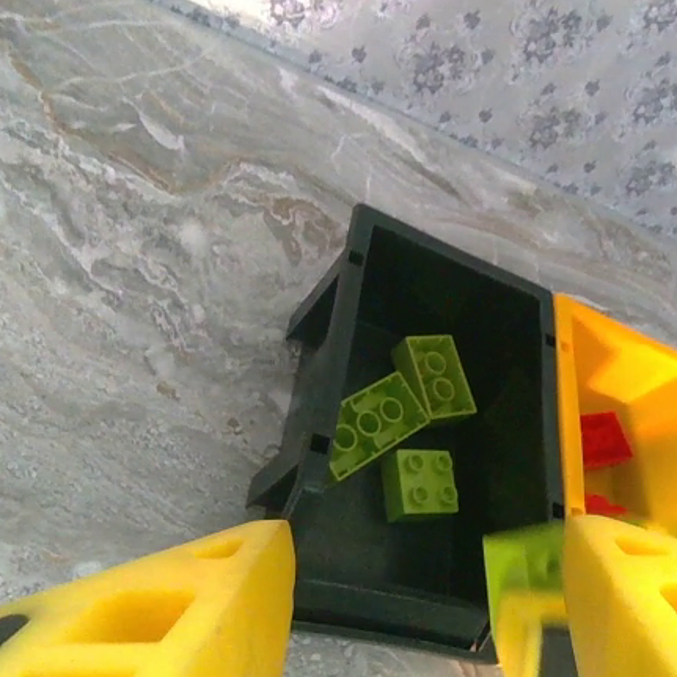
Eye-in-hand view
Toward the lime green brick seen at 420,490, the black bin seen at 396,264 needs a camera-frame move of 1.2 centimeters to the right, 11.3 centimeters down and 1.1 centimeters back.
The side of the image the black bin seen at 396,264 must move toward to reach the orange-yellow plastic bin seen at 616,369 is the right.
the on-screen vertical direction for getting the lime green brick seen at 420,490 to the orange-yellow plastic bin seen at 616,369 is up
